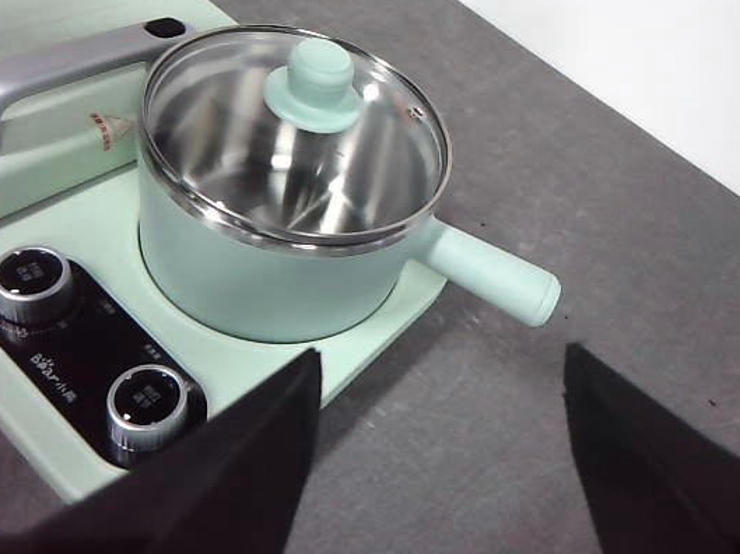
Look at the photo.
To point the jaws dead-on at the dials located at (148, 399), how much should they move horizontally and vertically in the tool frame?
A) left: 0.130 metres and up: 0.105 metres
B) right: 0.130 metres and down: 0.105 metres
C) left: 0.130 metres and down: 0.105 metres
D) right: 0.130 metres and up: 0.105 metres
C
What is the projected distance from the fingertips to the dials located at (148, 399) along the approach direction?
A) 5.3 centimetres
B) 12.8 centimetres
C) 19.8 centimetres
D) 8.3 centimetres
B
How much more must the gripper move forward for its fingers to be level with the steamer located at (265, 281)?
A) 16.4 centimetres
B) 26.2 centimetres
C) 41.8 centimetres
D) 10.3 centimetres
A
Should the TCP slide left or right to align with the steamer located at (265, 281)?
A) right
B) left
B
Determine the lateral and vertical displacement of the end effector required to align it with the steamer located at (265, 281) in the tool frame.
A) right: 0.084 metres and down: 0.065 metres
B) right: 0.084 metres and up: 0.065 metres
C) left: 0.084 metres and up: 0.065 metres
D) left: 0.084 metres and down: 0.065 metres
D
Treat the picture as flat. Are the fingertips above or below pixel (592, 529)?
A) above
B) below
A
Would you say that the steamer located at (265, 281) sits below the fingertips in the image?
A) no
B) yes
A
